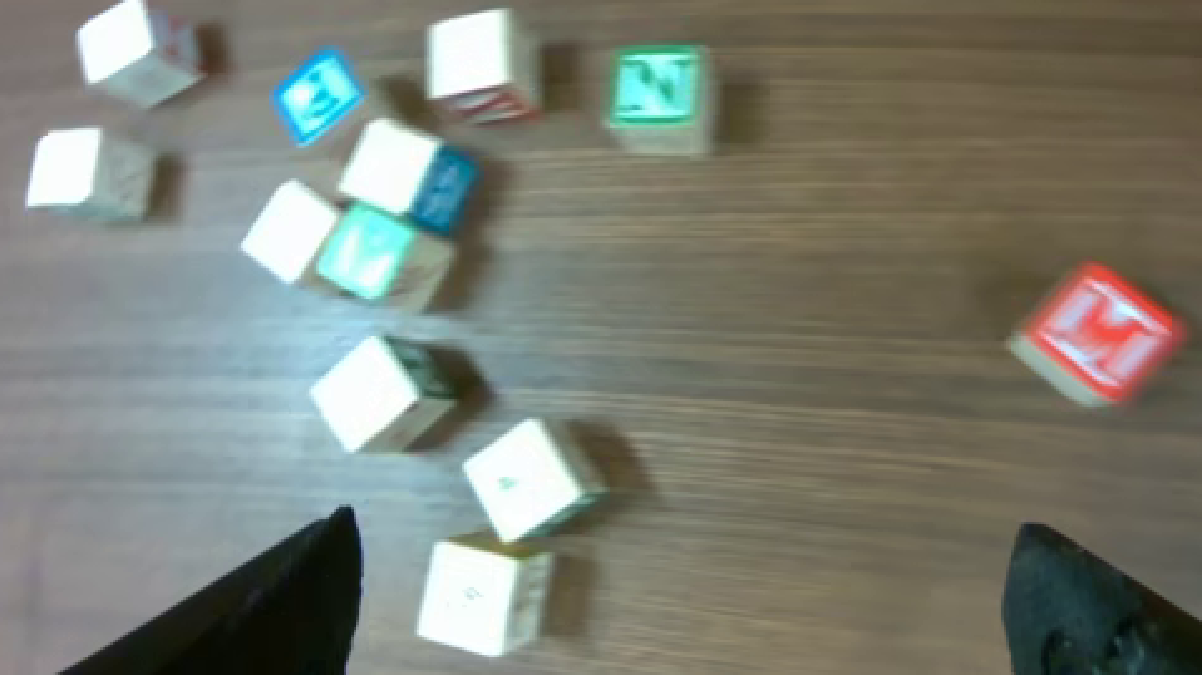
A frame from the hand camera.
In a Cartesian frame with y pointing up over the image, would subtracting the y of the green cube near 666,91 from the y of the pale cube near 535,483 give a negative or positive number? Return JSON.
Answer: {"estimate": "negative"}
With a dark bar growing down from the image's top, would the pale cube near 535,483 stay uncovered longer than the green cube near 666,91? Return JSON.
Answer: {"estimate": "yes"}
